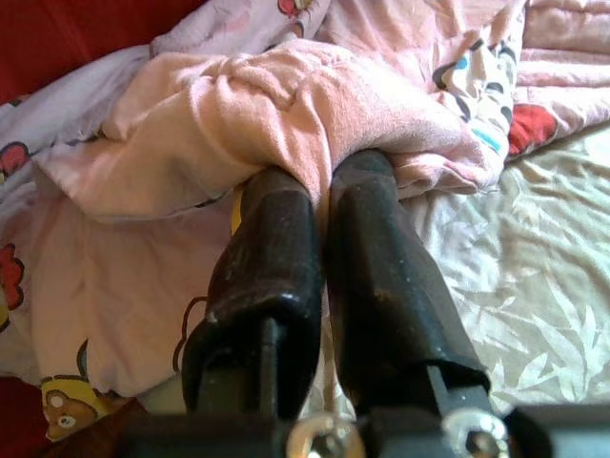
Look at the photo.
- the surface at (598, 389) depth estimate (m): 0.318
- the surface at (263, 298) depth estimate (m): 0.075
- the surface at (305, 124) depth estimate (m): 0.081
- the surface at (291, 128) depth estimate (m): 0.081
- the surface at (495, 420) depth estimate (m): 0.057
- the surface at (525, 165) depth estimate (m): 0.419
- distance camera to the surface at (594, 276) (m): 0.362
